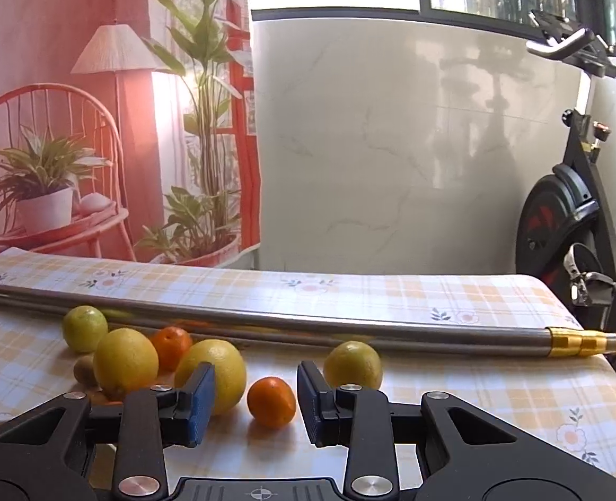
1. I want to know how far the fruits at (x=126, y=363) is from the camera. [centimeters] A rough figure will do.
It's about 27 centimeters away.
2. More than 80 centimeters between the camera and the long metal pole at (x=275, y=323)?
No.
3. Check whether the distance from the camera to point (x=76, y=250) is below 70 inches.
Yes.
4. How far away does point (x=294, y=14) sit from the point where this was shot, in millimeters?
Maybe 1255 millimeters.
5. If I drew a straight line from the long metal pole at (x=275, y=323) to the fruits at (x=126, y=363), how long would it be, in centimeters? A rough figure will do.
Just about 14 centimeters.
